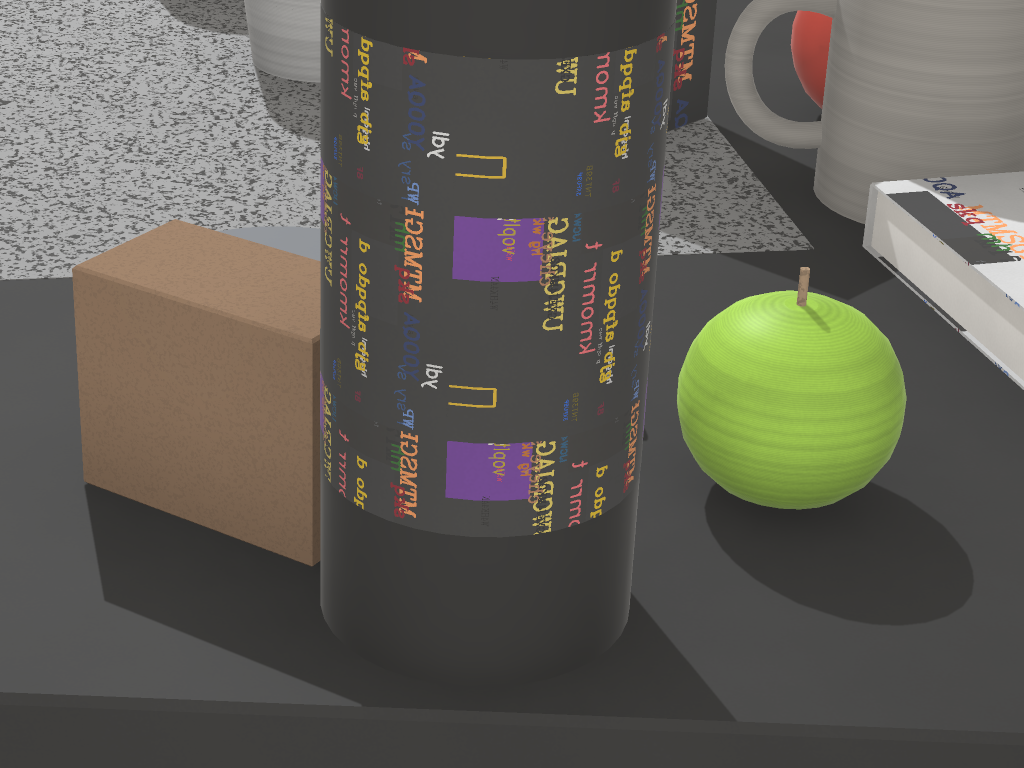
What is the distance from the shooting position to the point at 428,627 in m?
0.48

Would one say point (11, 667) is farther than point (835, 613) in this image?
No

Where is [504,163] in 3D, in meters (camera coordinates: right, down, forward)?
(-0.002, -0.045, 0.431)

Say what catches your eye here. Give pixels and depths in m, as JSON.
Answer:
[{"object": "box", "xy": [204, 382], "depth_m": 0.527}]

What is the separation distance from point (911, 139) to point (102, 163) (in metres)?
0.29

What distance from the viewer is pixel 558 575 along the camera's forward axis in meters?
0.48

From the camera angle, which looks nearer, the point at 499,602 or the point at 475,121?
the point at 475,121

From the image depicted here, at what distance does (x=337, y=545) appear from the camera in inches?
19.38

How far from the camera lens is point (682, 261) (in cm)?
71.7

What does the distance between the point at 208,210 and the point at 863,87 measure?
0.23m

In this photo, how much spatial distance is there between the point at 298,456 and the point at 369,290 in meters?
0.08

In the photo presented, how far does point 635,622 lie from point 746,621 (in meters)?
0.03

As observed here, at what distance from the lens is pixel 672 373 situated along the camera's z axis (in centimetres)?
63.9

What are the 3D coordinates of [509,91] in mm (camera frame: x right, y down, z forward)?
(-1, -58, 424)

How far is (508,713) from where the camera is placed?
1.572 ft

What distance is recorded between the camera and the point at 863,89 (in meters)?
0.74

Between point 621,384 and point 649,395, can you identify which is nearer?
point 621,384

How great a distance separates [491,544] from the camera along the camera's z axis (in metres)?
0.47
